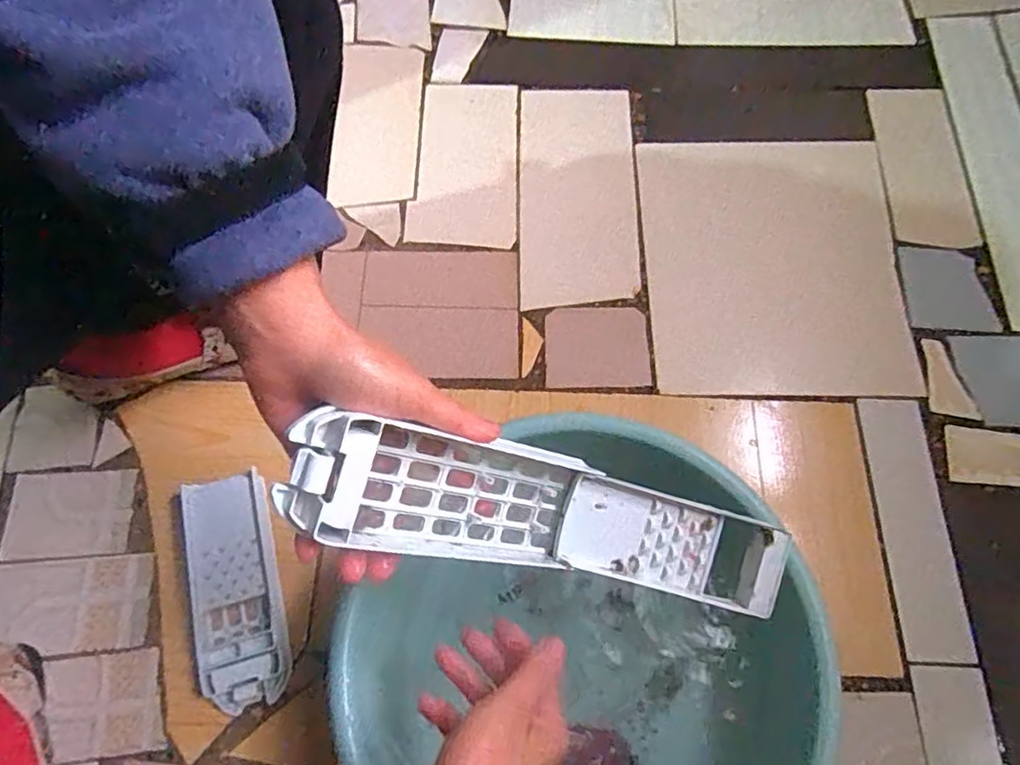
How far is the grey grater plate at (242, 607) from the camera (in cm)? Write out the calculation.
Edge pixels: (215, 480), (245, 710)
True size ≈ 20.0 cm
Size in the image = √((245 - 215)² + (710 - 480)²) = 232 px
Focal length ≈ 620 px
Depth = focal length × true size / size in the image = 620 × 20.0 / 232 = 53.4 cm
